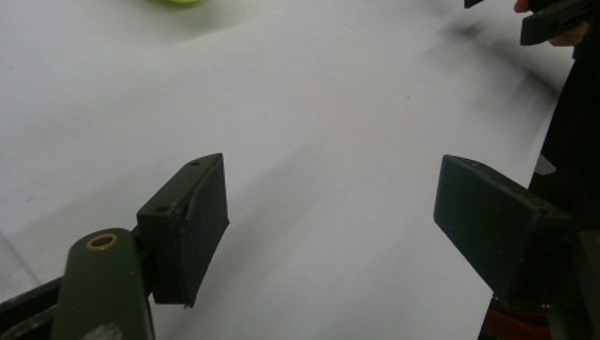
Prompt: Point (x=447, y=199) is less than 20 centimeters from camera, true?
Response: yep

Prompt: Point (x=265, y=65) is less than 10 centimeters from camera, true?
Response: nope

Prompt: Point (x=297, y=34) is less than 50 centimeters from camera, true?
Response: yep

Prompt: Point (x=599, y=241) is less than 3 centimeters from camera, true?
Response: nope

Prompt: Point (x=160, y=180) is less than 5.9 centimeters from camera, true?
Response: nope

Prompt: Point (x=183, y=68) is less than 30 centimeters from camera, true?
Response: yep

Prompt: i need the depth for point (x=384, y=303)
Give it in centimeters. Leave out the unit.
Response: 14.8

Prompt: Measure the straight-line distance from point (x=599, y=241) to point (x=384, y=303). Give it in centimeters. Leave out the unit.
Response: 10.1

